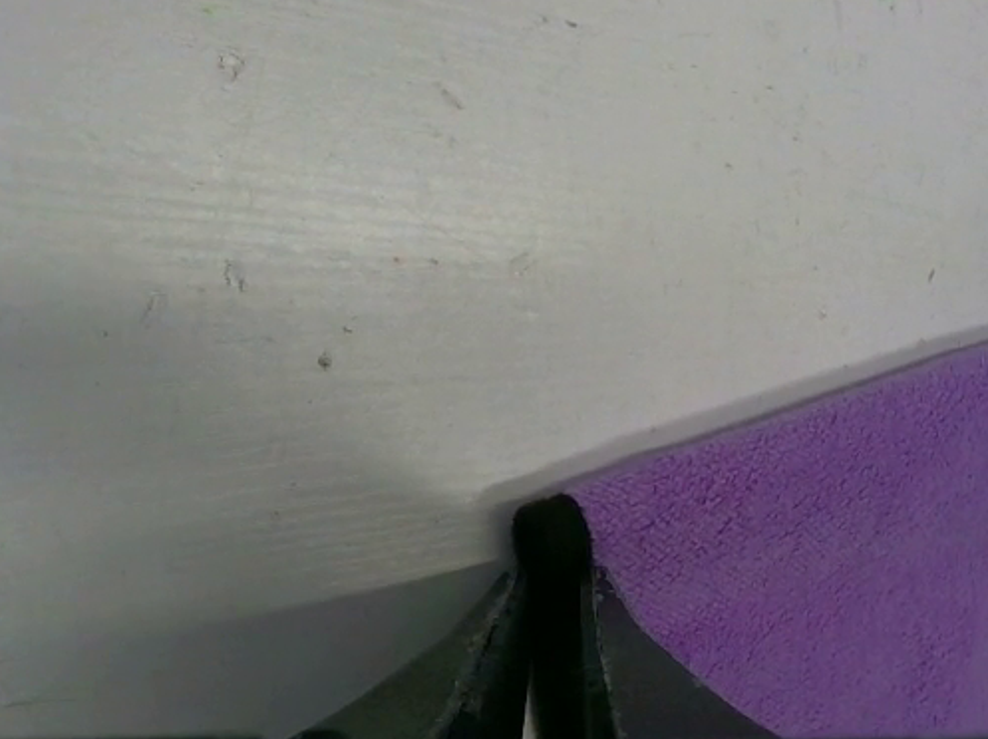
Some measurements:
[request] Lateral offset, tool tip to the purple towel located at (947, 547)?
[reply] Looks like 4.3 inches right.
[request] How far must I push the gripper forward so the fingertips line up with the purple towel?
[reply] Still 1.8 inches.
